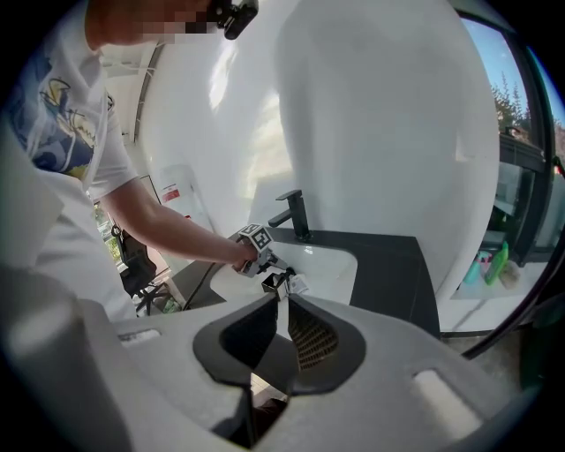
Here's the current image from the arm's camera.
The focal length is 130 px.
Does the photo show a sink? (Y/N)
Y

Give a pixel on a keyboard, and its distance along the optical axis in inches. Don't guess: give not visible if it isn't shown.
not visible

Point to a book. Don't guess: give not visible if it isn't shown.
not visible

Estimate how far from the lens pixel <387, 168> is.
Around 12.3 inches

